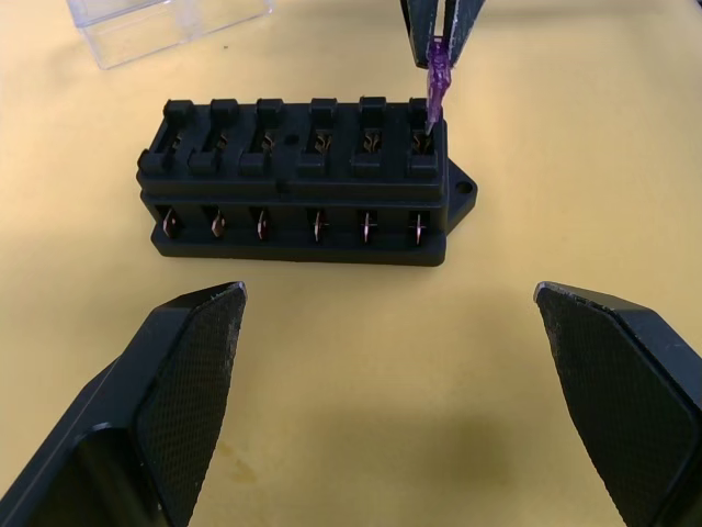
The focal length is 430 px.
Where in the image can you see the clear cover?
[166,23]

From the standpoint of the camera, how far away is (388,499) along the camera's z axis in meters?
0.100

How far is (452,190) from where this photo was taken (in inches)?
5.48

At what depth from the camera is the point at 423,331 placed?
0.123 m

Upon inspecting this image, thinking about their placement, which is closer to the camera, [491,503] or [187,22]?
[491,503]

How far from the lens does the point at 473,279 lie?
131mm

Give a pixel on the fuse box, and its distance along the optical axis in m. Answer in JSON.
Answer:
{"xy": [297, 186], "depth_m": 0.122}

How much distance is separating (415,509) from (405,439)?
0.61 inches

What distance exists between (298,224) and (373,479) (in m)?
0.073

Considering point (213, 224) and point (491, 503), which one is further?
point (213, 224)

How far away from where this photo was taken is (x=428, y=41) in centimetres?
10.6

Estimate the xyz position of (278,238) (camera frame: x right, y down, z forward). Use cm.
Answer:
(-2.3, -0.6, 13.5)

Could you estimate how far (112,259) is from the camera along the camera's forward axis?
149 mm

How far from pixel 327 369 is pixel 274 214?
0.048 meters

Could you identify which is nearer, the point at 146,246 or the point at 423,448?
the point at 423,448

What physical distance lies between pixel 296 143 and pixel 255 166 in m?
0.018

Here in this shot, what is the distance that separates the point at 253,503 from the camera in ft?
0.336

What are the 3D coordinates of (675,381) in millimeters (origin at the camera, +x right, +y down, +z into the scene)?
(46, 18, 60)

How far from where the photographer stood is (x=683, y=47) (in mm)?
184
